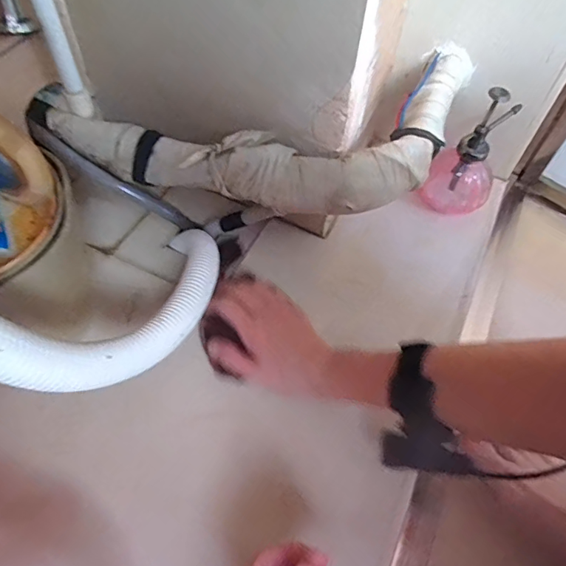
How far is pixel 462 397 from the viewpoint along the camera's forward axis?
0.342 m

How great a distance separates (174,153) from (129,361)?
0.238m

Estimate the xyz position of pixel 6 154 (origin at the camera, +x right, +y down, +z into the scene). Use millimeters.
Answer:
(-197, -92, 333)

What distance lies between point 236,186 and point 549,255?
41.5 cm

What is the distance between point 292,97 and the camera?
445mm

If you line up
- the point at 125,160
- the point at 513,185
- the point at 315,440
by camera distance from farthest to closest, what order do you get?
1. the point at 513,185
2. the point at 125,160
3. the point at 315,440

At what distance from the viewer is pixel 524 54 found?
0.536m

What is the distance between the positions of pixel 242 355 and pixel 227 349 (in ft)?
0.061

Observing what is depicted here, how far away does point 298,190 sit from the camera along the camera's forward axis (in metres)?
0.456

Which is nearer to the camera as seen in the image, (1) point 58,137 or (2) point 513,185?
(1) point 58,137

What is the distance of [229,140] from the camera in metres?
0.474

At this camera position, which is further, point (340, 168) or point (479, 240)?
point (479, 240)

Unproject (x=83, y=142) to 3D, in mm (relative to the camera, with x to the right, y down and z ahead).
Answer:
(-217, -152, 508)

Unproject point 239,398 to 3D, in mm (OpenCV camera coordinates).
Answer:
(-43, 114, 462)

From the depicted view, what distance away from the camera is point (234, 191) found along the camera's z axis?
0.479 metres

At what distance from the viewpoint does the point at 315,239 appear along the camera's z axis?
57.7cm

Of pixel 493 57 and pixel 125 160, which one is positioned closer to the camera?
pixel 125 160

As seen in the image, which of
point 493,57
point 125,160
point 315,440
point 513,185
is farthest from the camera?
point 513,185

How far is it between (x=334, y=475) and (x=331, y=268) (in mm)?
234

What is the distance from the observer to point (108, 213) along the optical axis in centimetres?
58.3

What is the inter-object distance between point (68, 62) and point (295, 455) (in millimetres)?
456

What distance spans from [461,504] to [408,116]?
0.399 meters

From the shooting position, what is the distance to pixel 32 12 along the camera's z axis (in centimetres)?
43.5
